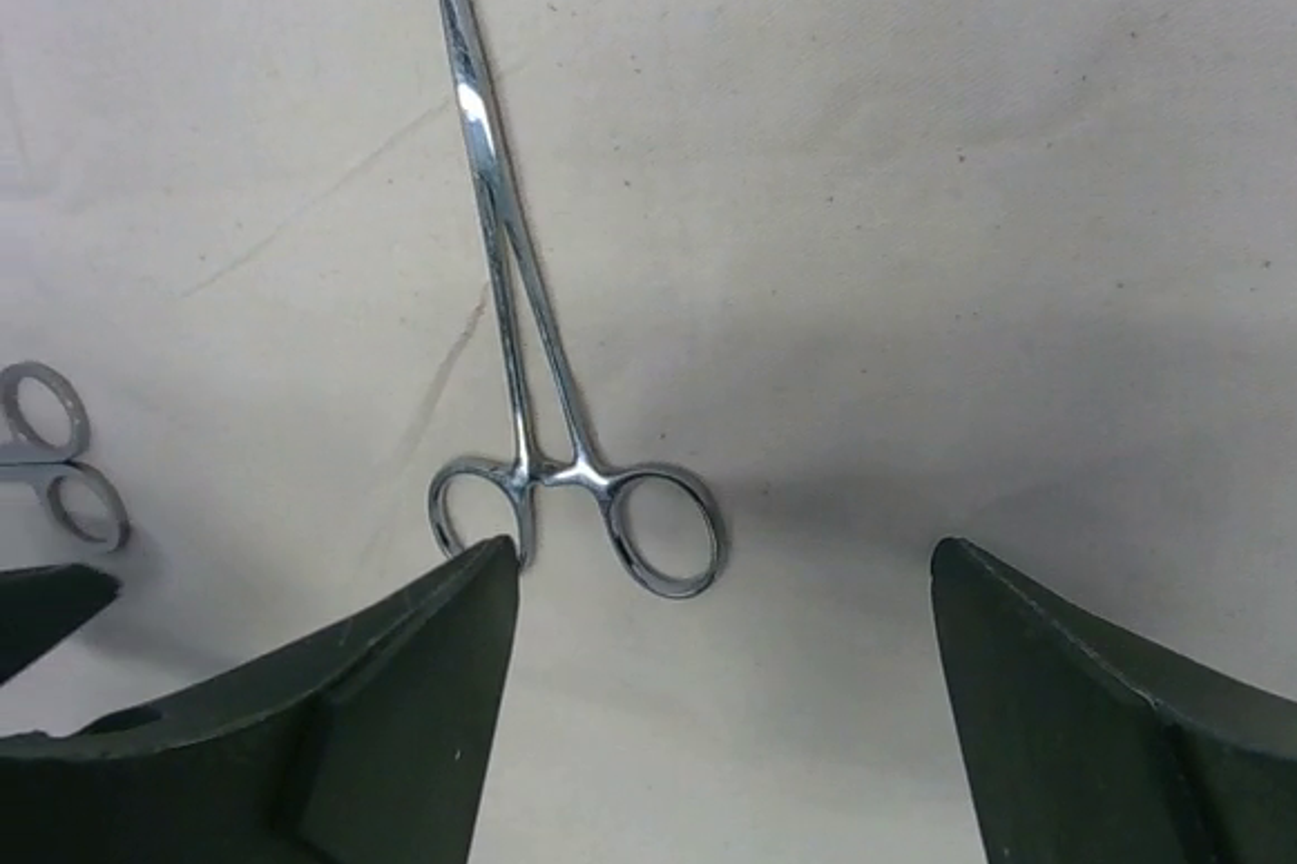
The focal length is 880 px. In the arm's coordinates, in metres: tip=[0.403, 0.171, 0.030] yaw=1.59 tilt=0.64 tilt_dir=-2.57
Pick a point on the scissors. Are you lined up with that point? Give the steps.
Scissors: pixel (41, 463)
Spot straight below the gripper: (754, 524)
Offset right in the image ~ -0.208 m
Offset up in the image ~ -0.016 m (as if seen from straight overhead; perspective puts the point's pixel above the landing spot)
Image right, in the arm's axes = (cos(yaw), sin(yaw)) = (cos(1.59), sin(1.59)) = (-0.019, 1.000)
Image up, in the arm's axes = (-sin(yaw), cos(yaw)) = (-1.000, -0.019)
Move = offset right * image right + offset up * image up = -0.208 * (-0.019, 1.000) + (-0.016) * (-1.000, -0.019) = (0.020, -0.208) m
Target = tip + move = (0.403, 0.171) + (0.020, -0.208) = (0.423, -0.037) m
Length of the move = sqrt(0.020**2 + (-0.208)**2) = 0.209 m
Lined up (within 0.02 m)? 0.209 >= 0.02, so no
